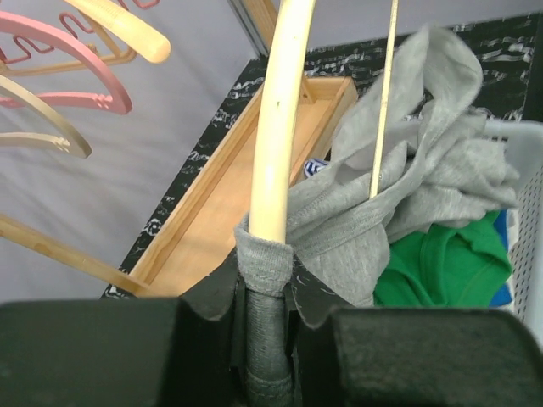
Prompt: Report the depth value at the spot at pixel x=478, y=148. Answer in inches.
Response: Roughly 11.4 in from the viewpoint.

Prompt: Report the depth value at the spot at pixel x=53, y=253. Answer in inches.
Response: Roughly 15.9 in from the viewpoint.

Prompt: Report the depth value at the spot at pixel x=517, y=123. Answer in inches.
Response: Roughly 15.5 in from the viewpoint.

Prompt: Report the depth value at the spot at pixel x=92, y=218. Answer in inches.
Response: Roughly 27.3 in from the viewpoint.

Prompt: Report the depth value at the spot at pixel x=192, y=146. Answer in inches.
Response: Roughly 34.7 in from the viewpoint.

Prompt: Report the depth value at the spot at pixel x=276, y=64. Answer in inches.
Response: Roughly 3.8 in from the viewpoint.

